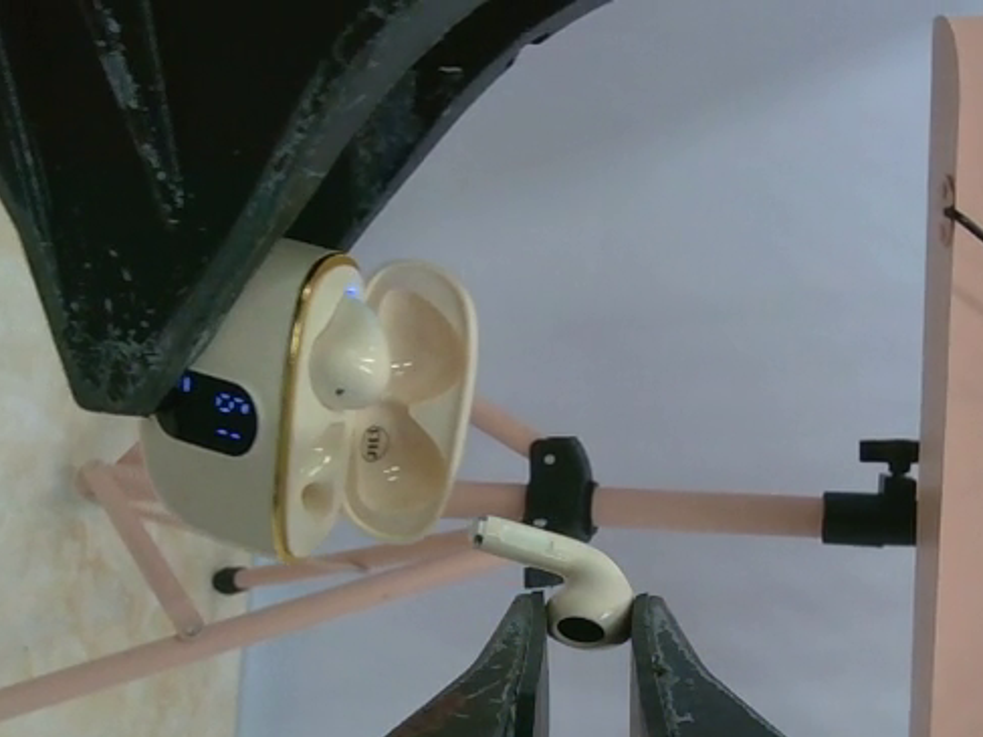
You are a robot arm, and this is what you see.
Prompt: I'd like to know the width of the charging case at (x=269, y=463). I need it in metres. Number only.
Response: 0.046

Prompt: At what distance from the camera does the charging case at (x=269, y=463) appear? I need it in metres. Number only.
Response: 0.136

